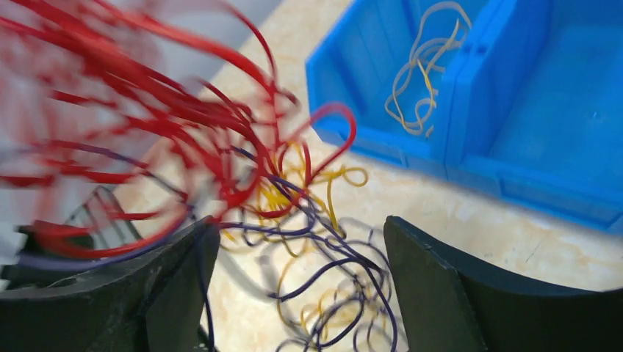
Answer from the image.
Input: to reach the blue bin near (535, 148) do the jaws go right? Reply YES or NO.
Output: YES
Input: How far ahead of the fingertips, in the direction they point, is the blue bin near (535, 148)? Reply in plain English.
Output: The blue bin near (535, 148) is 0.121 metres ahead.
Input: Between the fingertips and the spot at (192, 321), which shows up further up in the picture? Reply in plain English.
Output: The fingertips are further up in the picture.
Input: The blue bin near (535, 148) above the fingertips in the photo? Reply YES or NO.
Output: YES.
